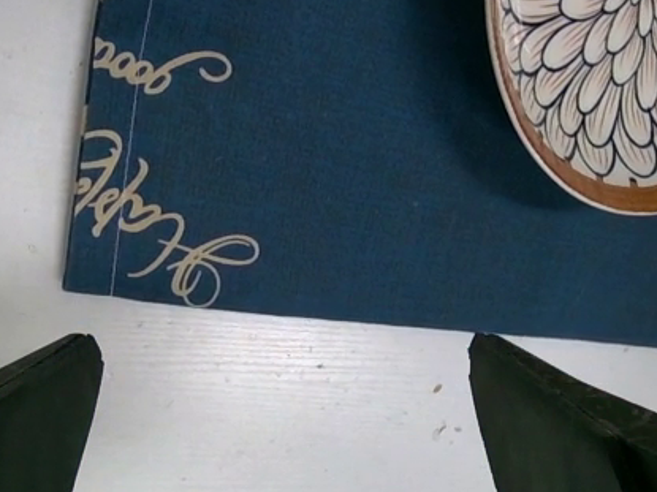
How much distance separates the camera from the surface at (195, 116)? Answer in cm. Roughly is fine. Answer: about 23 centimetres
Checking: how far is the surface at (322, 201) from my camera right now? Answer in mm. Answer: about 260 millimetres
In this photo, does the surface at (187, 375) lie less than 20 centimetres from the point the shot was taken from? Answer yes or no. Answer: no
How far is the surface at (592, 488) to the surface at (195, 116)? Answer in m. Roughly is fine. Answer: about 0.19 metres
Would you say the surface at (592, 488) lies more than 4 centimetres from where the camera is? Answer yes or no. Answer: yes
